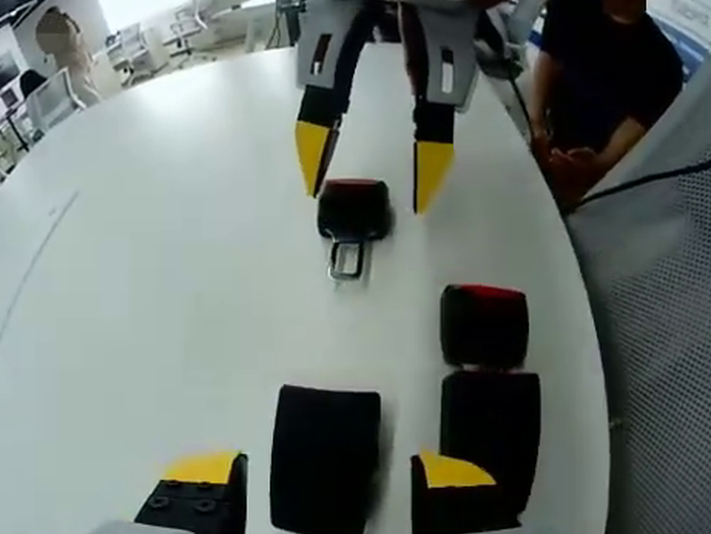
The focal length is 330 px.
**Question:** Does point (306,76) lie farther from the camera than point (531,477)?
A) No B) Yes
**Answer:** B

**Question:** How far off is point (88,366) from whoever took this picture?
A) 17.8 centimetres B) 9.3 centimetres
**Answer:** A

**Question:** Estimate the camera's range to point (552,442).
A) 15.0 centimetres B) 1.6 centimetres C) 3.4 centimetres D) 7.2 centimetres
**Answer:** A

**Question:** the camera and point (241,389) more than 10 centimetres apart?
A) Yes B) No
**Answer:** A

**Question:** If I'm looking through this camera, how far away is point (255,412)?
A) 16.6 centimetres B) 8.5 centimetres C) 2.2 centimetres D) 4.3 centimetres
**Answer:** A

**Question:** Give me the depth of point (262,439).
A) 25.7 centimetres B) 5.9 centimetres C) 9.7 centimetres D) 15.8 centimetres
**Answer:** D

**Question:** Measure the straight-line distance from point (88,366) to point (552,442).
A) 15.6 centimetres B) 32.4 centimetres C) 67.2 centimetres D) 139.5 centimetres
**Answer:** B

